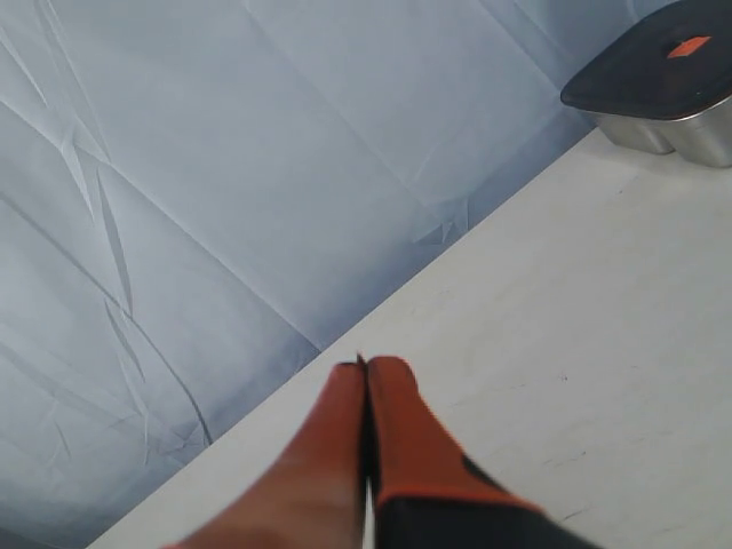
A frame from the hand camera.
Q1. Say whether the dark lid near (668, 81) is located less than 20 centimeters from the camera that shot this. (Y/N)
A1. N

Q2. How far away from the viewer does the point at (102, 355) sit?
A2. 76.0 centimeters

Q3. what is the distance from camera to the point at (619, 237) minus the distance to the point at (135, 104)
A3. -15.0 centimeters

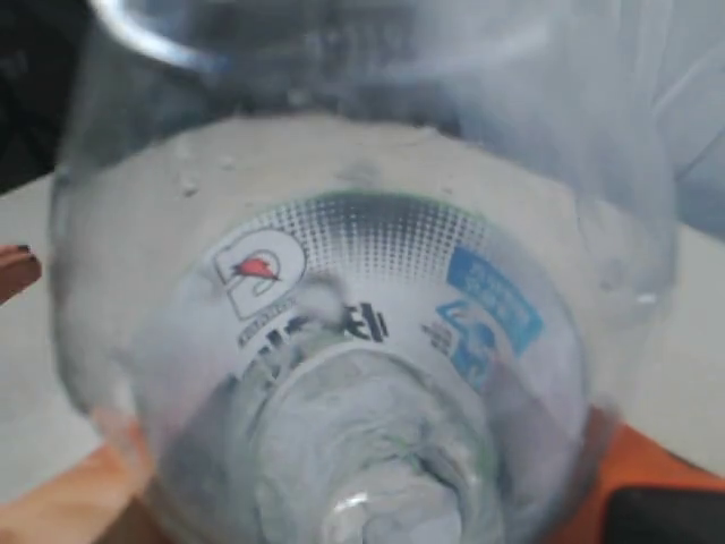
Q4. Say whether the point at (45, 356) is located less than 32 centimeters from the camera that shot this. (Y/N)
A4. N

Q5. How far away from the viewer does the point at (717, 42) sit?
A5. 55.6 centimeters

